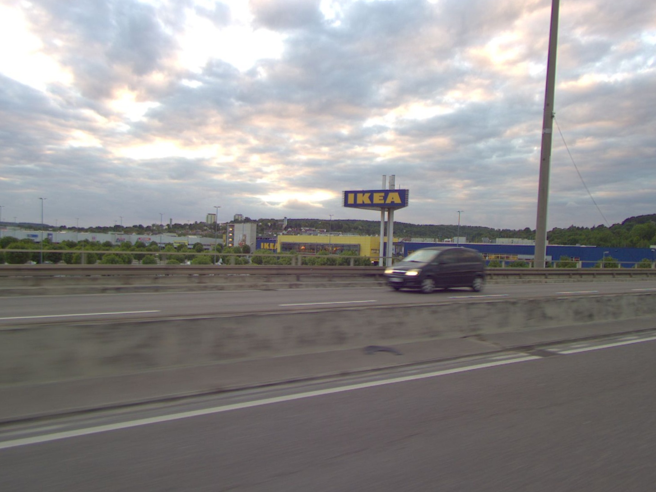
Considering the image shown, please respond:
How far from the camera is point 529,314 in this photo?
8.86m

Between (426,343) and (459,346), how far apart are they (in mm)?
495

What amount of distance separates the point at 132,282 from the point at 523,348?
36.5ft

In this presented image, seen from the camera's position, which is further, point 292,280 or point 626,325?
point 292,280

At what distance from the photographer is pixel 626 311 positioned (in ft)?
36.0

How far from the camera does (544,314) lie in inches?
360

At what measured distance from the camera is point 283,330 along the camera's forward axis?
590cm

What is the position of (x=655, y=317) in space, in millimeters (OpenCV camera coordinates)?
(7893, 1672, 11121)

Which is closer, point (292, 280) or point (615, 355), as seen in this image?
point (615, 355)

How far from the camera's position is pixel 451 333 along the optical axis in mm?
7628

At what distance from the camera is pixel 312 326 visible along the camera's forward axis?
6.17m

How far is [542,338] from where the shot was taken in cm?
796

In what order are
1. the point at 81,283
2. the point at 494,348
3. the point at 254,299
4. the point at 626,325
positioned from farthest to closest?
the point at 81,283 > the point at 254,299 > the point at 626,325 > the point at 494,348

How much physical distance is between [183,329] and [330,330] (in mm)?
2104

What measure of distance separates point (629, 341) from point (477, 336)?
3.08 metres

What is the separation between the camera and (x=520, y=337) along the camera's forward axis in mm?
7961

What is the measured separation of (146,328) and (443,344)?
14.7 ft

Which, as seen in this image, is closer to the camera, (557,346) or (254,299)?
(557,346)

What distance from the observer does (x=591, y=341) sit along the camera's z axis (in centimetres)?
833

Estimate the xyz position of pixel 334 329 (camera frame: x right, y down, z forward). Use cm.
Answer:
(8, 115, 637)

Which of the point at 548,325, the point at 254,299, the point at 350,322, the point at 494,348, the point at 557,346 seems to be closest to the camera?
the point at 350,322

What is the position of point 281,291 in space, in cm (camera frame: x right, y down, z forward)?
(-153, 143, 1439)

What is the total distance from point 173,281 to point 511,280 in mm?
16720
